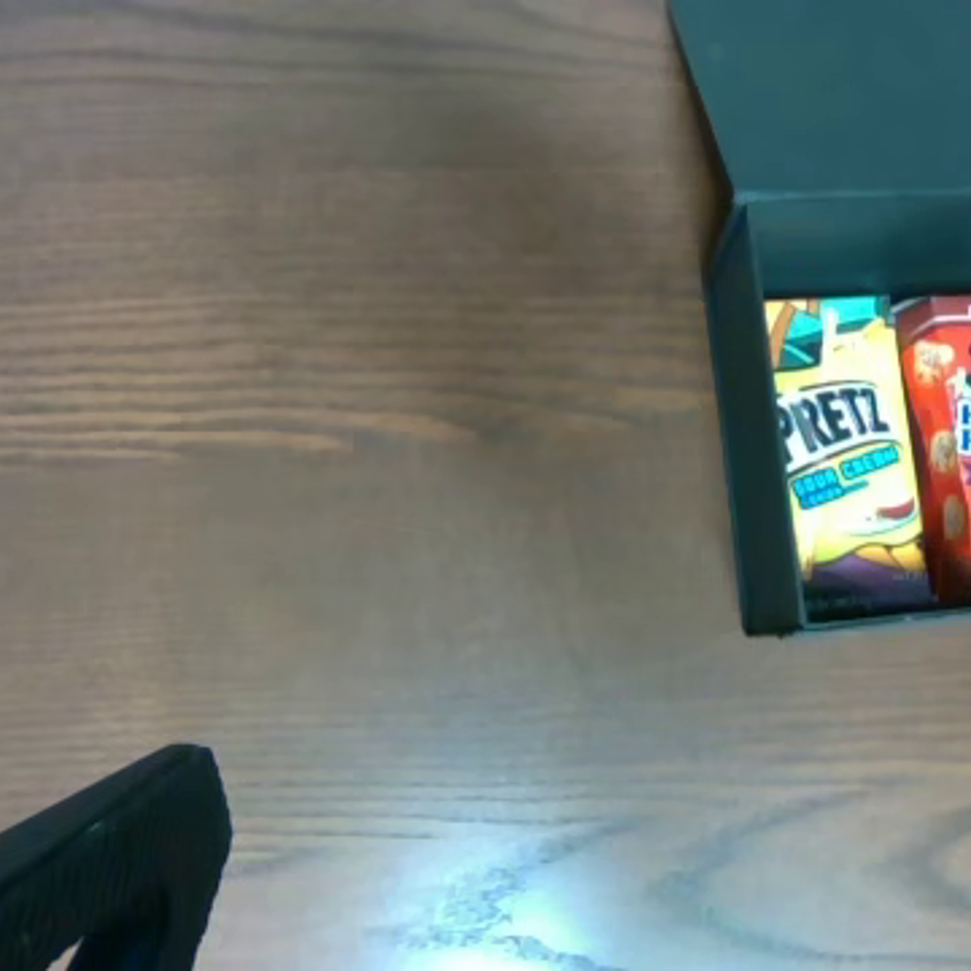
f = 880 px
Q: How far off is the box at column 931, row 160 from the hand's fingertips?
A: about 0.372 m
